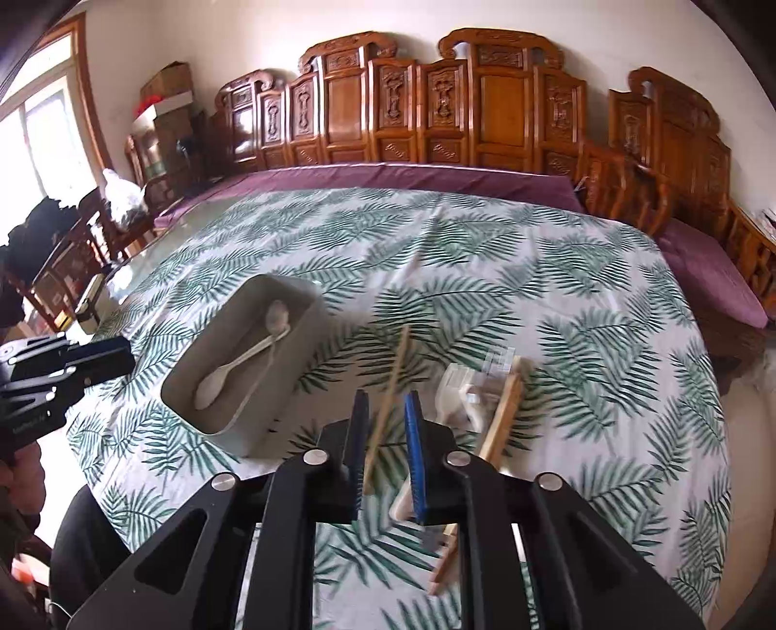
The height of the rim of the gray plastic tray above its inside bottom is 5.2 centimetres.
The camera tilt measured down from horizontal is 44°.
